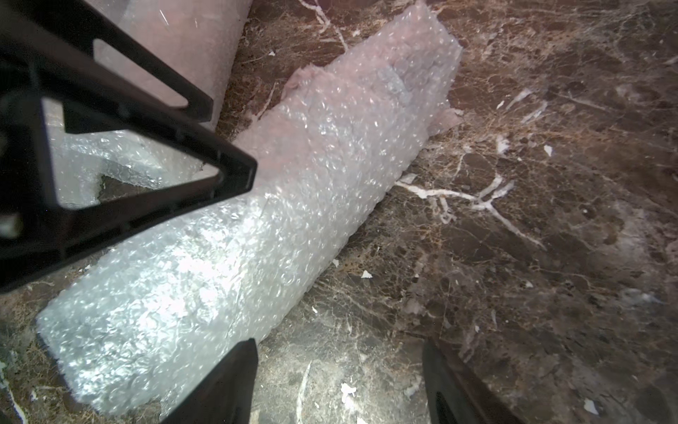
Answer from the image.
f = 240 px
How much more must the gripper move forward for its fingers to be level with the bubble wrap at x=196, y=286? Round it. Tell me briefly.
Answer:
Approx. 3 cm.
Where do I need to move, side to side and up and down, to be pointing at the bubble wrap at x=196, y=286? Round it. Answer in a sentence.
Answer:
Adjust 7 cm left and 1 cm up.
